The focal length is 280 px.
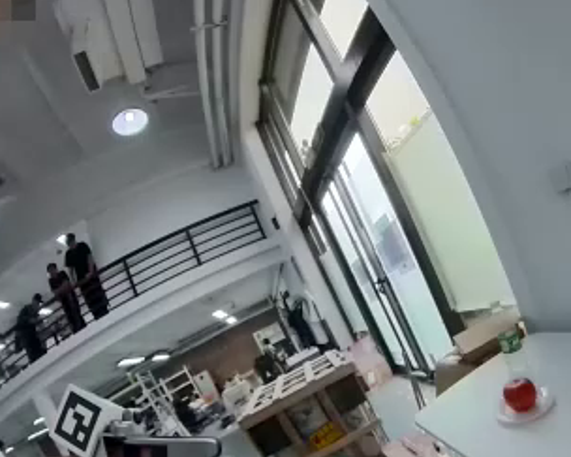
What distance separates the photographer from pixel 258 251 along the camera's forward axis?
465.3 cm

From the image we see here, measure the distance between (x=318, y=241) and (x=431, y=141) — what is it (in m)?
2.477

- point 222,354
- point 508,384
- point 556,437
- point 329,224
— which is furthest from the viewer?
point 222,354

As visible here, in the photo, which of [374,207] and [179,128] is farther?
[179,128]

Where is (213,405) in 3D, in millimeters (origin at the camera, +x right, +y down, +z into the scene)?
(-1277, 2496, 3980)

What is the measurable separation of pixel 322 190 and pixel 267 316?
2278mm

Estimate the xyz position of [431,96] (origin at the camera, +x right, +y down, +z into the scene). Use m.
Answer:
(0.512, -0.554, 1.051)

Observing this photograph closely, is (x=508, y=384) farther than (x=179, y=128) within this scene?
No

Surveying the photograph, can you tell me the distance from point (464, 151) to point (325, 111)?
1.608 m

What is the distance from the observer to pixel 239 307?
15.062 feet

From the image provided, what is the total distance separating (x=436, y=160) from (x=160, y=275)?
13.779 feet

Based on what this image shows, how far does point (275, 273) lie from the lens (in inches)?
184.74

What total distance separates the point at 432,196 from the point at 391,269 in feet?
2.773

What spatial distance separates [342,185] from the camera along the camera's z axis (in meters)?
2.641

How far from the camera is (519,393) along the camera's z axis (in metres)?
0.357

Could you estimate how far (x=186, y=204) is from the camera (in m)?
4.825

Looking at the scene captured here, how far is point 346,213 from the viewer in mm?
2708

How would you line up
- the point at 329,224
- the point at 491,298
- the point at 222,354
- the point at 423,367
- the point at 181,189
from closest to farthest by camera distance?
1. the point at 491,298
2. the point at 423,367
3. the point at 329,224
4. the point at 222,354
5. the point at 181,189

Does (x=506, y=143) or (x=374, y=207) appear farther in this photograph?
(x=374, y=207)

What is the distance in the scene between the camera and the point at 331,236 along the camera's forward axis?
327.2 centimetres

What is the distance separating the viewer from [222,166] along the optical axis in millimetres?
5029

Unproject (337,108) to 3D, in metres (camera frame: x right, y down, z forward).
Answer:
(0.328, -0.899, 2.194)

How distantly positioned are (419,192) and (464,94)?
2.857 ft
